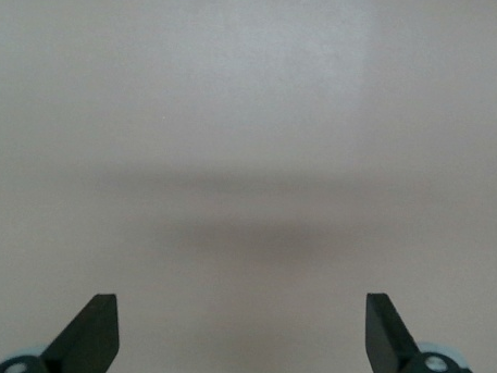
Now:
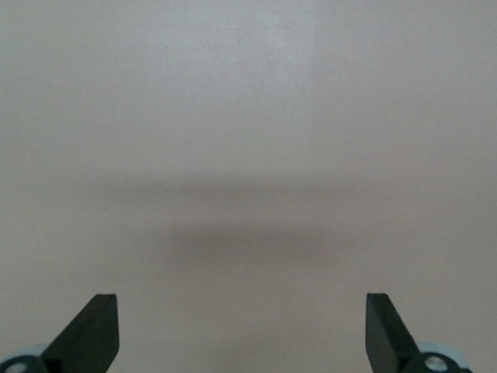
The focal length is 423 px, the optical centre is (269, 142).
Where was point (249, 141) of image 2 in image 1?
[291, 153]
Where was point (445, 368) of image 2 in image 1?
on the gripper
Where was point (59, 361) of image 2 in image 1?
on the gripper
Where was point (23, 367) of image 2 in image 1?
on the gripper
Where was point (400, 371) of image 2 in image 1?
on the gripper
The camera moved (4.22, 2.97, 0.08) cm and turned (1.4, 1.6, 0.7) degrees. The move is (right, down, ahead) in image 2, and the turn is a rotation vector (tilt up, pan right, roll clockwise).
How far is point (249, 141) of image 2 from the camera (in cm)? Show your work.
Match in image 1: (291, 153)
Lens distortion: small
Without the rotation = (291, 153) rotated by (-1.4, -1.6, -0.7) degrees = (279, 163)
Disparity in x = 279 - 249 = 30 px
Pixels from centre = 279 - 269 = 10 px
Depth = (focal length * move right - pixels from centre * move ahead) / disparity = (423 * 4.22 - 10 * 0.08) / 30 = (1785.06 - 0.8) / 30 = 1784.26 / 30 = 59.5 cm
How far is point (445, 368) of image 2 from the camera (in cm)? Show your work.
Match in image 1: it moves with the camera, so can't triangulate
Estimated depth ~ 10.2 cm
